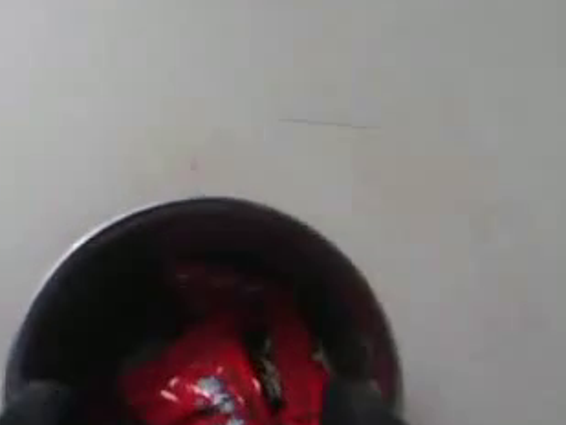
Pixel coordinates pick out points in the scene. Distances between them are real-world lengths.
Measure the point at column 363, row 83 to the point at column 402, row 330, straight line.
approx. 0.067 meters
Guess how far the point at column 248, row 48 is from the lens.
approx. 0.248 meters
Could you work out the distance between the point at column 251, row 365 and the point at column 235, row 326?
approx. 0.009 meters
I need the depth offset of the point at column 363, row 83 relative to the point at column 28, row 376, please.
approx. 0.097 meters
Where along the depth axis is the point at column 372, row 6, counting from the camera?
approx. 0.254 meters
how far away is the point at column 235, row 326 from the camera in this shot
approx. 0.180 meters
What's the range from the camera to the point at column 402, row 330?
approx. 0.231 meters
